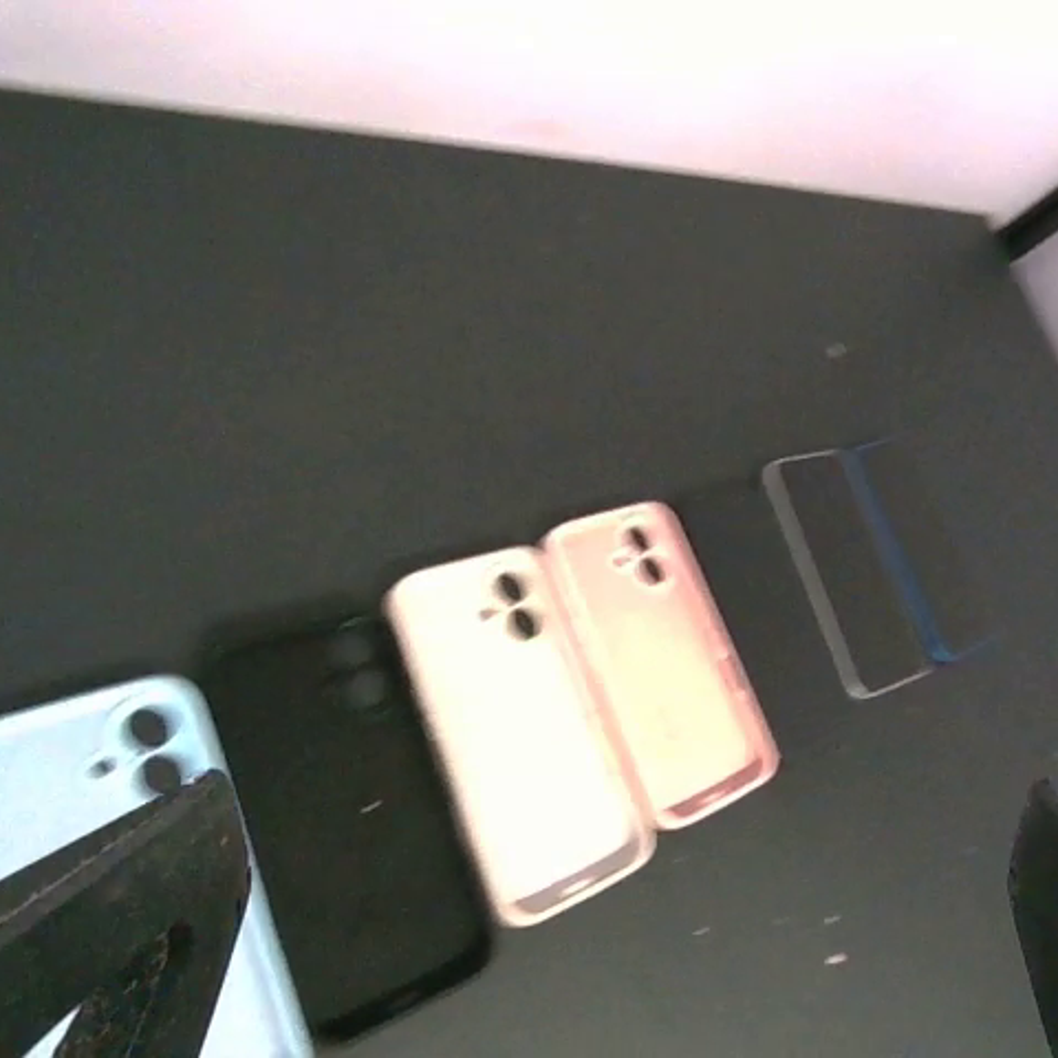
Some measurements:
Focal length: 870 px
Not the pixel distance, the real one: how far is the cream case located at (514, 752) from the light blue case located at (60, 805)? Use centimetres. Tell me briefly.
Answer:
16.3 centimetres or so.
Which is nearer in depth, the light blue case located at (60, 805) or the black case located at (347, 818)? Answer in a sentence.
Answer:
The light blue case is closest.
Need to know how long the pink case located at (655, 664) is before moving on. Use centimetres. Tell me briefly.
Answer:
close to 15.3 centimetres
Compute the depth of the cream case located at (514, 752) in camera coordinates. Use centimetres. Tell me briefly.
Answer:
About 36.7 centimetres from the camera.
